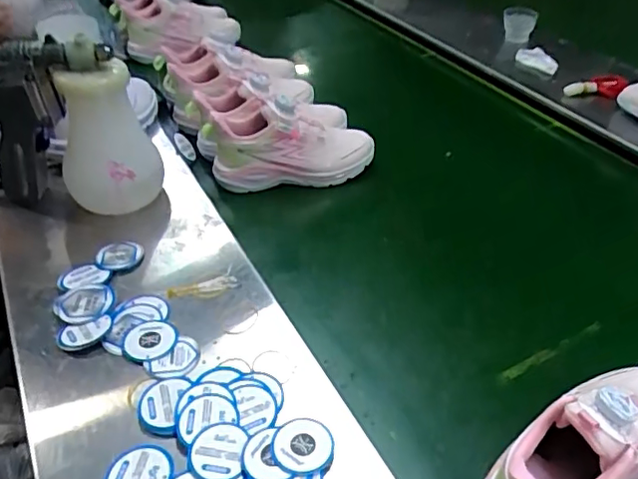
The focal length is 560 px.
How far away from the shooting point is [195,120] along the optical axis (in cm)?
80.1

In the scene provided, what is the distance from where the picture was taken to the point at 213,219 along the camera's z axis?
0.67 meters

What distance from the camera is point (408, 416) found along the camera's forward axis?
0.49 meters

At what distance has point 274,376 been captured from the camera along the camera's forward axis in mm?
500

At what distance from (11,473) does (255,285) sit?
583 millimetres

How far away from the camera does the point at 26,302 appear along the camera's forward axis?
579 millimetres

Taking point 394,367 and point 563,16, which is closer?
point 394,367

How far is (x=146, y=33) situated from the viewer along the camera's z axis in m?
0.95

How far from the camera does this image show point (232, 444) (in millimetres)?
448

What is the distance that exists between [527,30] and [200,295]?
74.6 cm

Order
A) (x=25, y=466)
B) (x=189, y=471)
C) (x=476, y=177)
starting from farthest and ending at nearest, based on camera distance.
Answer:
(x=25, y=466) → (x=476, y=177) → (x=189, y=471)

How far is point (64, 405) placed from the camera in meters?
0.49

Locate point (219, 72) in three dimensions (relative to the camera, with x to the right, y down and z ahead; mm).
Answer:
(-140, -236, 808)

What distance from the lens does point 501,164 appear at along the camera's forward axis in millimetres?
792

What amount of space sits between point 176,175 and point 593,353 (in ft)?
1.75

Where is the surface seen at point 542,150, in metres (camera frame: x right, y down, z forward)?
(0.326, -0.130, 0.801)

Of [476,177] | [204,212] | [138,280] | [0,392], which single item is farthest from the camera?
[0,392]

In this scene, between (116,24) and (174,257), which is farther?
(116,24)

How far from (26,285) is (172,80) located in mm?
361

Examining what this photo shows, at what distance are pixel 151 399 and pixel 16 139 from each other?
347 mm

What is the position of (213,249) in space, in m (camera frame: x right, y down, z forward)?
(-0.113, 0.011, 0.616)

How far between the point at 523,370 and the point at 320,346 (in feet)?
0.65

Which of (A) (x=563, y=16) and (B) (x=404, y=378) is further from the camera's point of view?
(A) (x=563, y=16)
